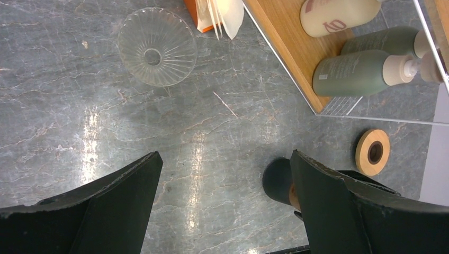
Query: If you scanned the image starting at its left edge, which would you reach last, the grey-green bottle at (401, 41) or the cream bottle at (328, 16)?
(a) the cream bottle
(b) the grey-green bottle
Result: b
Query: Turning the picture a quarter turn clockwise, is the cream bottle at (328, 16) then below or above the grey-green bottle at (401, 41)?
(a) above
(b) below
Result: a
